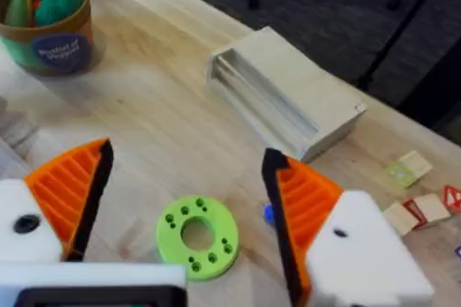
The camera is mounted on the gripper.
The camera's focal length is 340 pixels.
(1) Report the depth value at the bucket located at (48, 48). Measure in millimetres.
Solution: 440 mm.
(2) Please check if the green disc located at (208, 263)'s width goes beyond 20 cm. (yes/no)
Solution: No.
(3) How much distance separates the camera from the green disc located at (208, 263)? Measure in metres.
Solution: 0.344 m.
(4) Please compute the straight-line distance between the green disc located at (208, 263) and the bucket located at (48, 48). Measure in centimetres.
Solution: 32.6 cm.
